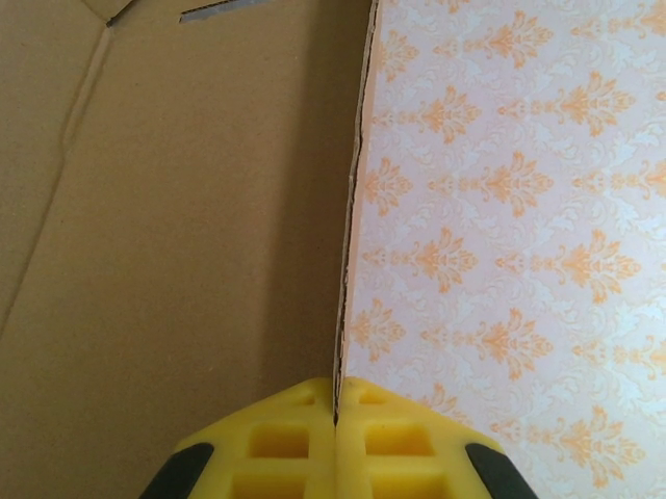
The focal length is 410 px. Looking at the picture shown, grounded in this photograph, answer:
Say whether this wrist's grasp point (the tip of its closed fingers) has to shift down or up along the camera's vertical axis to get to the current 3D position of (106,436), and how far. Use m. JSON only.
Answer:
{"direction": "down", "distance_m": 0.039}

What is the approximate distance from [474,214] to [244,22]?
0.268 metres

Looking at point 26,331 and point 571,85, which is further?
point 571,85

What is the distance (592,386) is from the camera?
1.065ft

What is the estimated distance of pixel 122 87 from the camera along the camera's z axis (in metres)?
0.194

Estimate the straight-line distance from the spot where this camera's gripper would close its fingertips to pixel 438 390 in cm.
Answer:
30.0

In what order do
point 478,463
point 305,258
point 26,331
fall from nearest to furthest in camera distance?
point 478,463 → point 305,258 → point 26,331

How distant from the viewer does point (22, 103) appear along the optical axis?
0.588 ft

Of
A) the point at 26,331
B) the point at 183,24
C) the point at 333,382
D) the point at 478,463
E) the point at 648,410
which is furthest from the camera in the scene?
the point at 648,410

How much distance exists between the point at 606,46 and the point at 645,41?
0.029 metres

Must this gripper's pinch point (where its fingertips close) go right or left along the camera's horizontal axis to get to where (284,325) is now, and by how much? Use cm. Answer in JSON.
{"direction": "left", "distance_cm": 1.8}

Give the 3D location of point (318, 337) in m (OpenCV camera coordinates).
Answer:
(-0.006, 0.029, 0.131)

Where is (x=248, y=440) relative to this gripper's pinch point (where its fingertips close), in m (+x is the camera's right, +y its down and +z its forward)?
(-0.015, -0.002, -0.025)

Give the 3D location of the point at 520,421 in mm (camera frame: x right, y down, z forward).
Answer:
(154, 147, 338)

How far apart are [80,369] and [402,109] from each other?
0.359 meters

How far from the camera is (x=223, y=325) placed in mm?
149

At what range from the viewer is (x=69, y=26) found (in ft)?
0.652

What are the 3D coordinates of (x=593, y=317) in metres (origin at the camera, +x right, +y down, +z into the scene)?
(0.211, 0.059, 0.331)

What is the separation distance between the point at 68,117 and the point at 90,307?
0.311ft

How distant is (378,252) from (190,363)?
27.2cm

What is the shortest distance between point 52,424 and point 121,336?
1.83 inches

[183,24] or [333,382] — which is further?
[183,24]

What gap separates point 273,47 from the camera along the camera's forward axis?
0.564ft

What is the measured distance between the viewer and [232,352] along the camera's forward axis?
14.4cm

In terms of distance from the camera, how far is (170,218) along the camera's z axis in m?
0.167

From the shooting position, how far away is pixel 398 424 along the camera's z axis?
2.82 inches

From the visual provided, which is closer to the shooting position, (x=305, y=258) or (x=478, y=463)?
(x=478, y=463)
